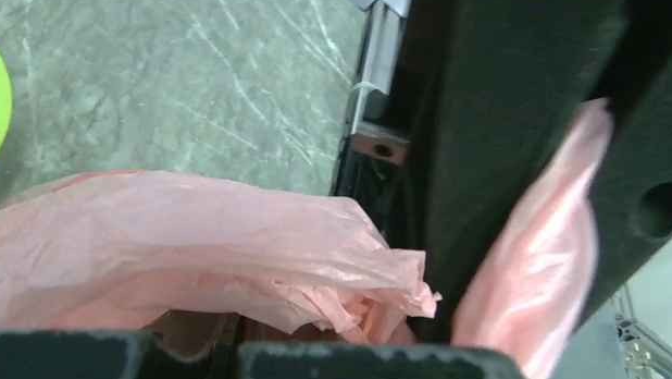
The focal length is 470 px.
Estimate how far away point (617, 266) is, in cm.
7.8
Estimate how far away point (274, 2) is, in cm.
50.4
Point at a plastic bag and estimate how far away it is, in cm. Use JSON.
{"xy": [521, 304], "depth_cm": 7.7}
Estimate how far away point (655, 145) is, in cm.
6.9
